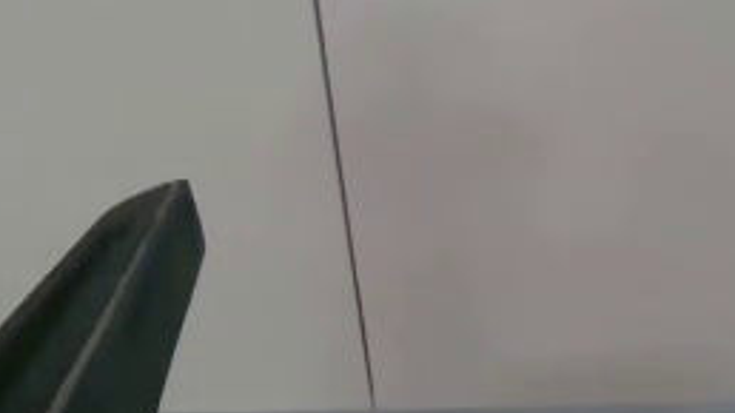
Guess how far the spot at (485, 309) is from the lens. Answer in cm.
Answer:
69.3 cm.
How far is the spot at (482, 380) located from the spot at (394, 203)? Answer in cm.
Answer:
19.2 cm.
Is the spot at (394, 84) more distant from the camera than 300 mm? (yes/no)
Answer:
Yes.
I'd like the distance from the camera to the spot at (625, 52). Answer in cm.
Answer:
55.3 cm.
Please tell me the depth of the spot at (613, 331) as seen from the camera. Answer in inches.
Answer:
27.6 in.
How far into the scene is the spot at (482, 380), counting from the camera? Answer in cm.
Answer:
74.1 cm.
